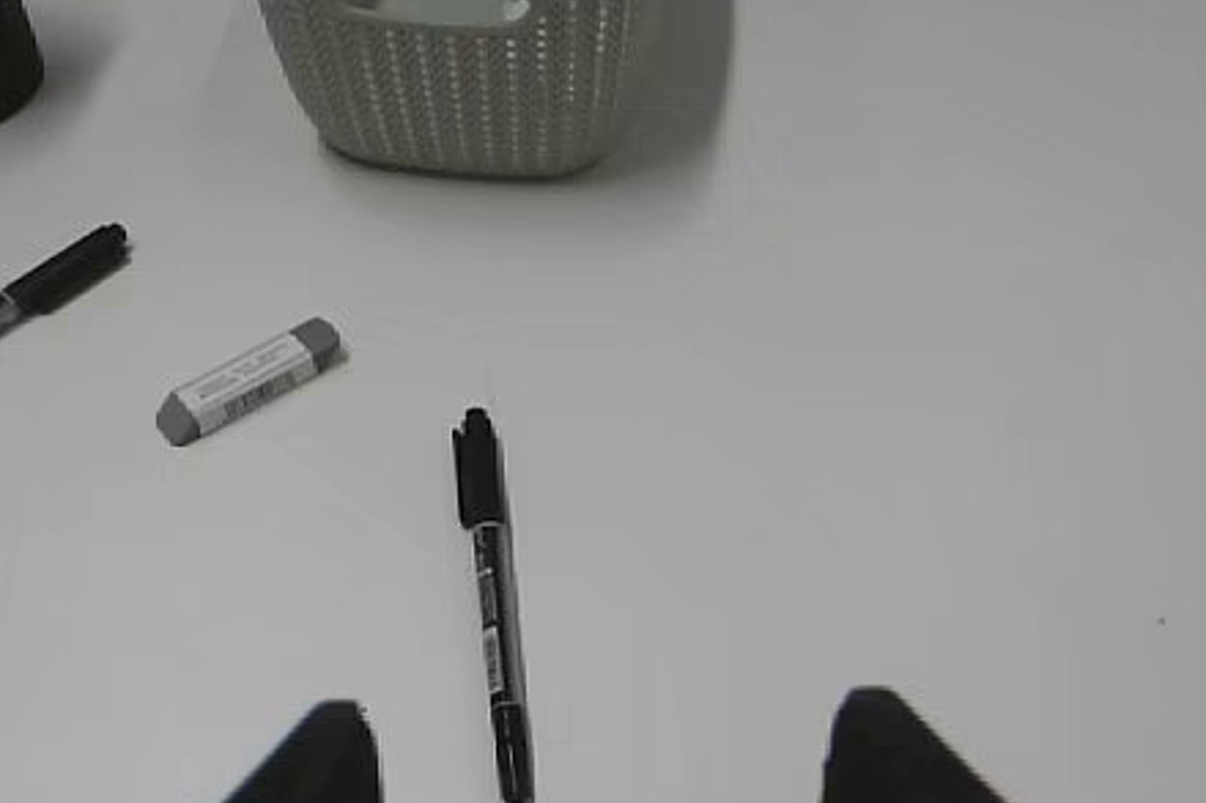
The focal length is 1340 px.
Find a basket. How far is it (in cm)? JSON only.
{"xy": [459, 78], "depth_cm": 47.8}
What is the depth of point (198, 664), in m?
0.388
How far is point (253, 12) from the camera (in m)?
0.588
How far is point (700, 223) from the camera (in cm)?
51.3
